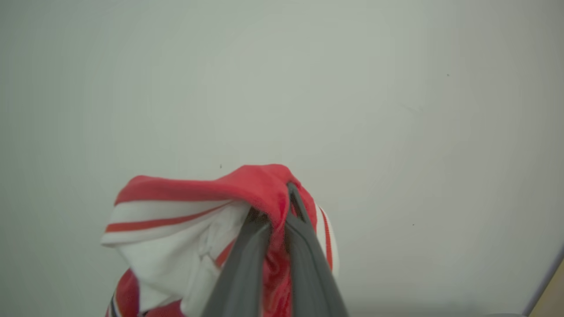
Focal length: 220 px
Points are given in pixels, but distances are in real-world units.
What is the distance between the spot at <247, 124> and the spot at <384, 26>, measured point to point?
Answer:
0.338 m
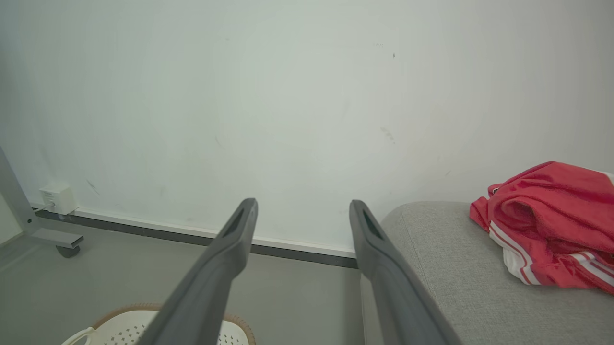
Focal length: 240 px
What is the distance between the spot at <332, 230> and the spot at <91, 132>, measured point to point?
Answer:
0.761 m
